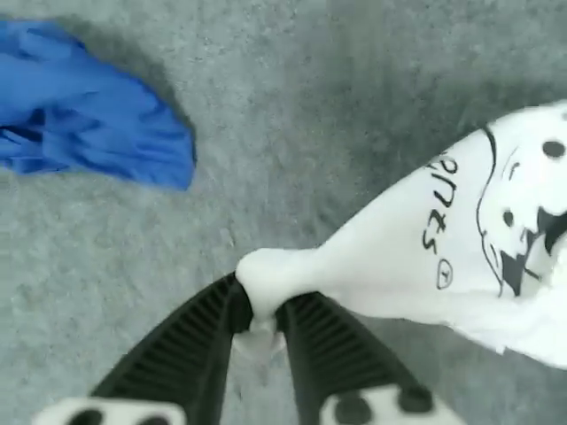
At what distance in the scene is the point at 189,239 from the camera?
283 millimetres

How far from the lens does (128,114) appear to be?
25.8 centimetres

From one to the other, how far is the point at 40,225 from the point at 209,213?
0.123 m

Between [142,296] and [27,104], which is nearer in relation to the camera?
[27,104]

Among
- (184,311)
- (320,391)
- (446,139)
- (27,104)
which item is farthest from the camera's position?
(446,139)

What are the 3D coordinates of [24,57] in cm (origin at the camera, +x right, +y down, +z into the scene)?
(-15.4, -9.3, 23.8)

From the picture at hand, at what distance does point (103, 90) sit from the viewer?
0.806ft

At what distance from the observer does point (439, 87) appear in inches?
10.85

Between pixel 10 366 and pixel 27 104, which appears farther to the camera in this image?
pixel 10 366

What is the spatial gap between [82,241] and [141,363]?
0.748ft

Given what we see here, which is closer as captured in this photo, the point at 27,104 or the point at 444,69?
the point at 27,104

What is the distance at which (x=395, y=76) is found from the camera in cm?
27.7

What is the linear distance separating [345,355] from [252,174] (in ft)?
0.662

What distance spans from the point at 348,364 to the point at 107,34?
0.959 ft

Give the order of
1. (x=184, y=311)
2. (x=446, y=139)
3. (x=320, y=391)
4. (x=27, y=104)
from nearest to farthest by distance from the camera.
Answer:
(x=320, y=391) < (x=184, y=311) < (x=27, y=104) < (x=446, y=139)

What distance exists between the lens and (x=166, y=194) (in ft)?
0.933

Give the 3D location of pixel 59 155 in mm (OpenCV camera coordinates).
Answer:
(-143, -37, 258)

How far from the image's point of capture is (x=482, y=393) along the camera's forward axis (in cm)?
27.3

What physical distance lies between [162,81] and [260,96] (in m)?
0.071

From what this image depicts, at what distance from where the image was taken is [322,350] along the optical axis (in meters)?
0.095

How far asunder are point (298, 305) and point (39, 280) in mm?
250

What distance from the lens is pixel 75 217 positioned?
0.287m

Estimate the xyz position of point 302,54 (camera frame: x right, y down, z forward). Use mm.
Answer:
(14, -111, 281)
